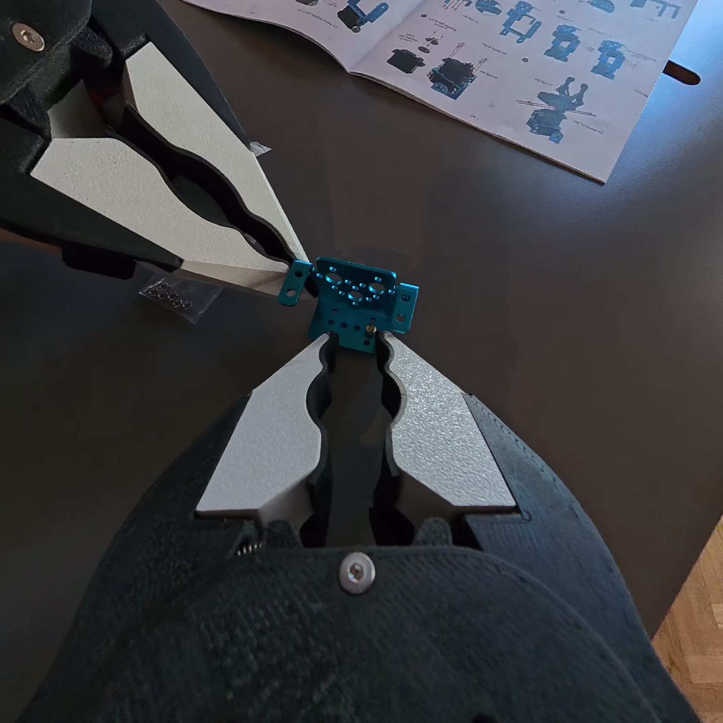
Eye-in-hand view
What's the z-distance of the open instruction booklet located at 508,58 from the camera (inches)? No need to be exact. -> 10 in
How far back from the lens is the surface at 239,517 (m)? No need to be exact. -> 0.06 m
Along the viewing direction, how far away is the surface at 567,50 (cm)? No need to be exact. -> 25 cm
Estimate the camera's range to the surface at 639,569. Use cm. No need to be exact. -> 13 cm
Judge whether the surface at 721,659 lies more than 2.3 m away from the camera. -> No
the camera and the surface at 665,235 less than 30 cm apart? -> Yes
